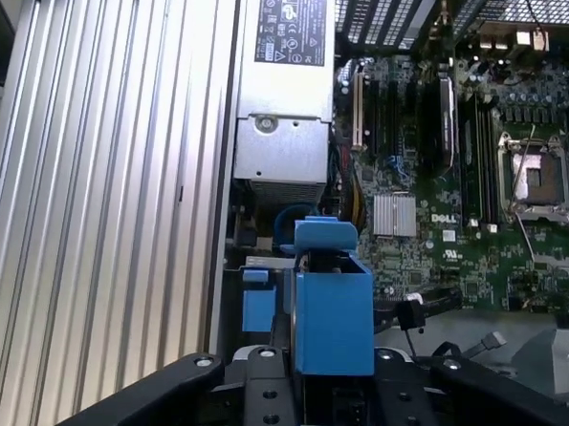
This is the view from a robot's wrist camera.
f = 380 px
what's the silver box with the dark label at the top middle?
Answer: a computer power supply
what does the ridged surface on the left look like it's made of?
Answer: It looks like bare, silvery metal.
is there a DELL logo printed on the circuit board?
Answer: Yes, DELL is printed in white on the board.
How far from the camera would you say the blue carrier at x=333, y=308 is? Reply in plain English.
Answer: It's roughly 10.6 centimetres from the lens.
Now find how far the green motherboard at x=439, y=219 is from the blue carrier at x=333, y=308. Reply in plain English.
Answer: Best guess: 32.4 centimetres.
